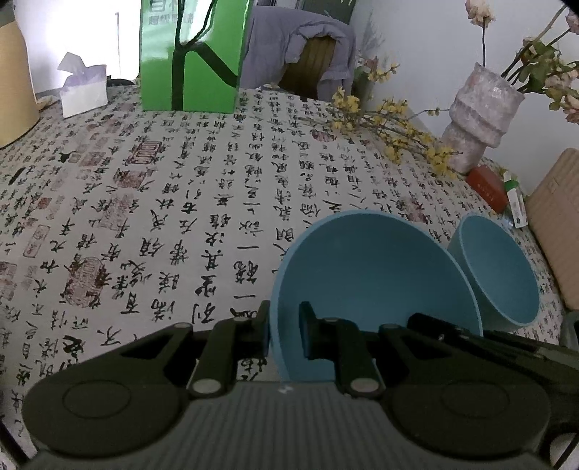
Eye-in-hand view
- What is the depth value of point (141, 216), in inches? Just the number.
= 10.5
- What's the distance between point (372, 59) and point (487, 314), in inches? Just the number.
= 84.6
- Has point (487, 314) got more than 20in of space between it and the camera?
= no
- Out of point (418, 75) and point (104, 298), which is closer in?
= point (104, 298)
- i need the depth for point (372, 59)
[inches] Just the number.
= 66.2
